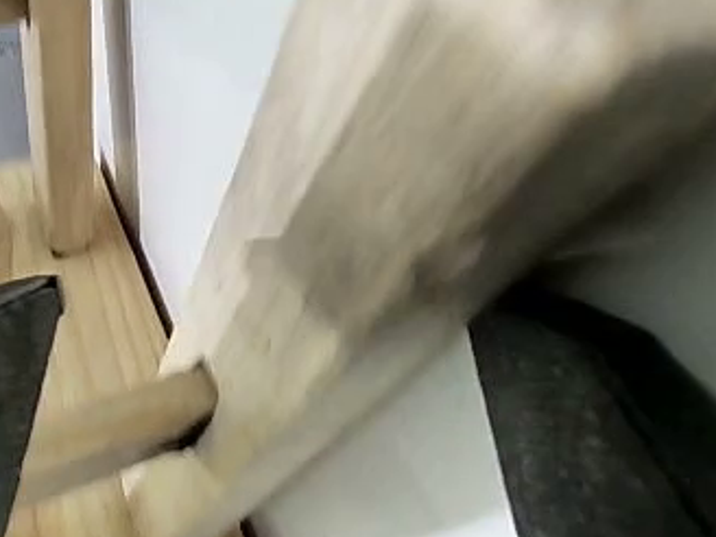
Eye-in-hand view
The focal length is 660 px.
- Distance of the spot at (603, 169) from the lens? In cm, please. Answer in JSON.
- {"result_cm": 6.3}
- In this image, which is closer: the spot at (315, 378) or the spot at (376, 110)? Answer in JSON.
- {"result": "spot at (376, 110)"}
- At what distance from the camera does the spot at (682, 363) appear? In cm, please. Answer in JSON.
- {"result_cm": 7.5}
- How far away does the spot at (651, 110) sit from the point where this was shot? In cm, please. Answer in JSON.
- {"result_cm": 5.8}
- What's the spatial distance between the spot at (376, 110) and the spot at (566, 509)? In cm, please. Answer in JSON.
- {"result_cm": 4.6}
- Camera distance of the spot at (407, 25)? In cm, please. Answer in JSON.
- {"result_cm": 6.3}
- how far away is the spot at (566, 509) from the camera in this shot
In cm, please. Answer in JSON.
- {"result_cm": 7.4}
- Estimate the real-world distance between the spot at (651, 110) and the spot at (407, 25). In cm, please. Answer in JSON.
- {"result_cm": 2.2}
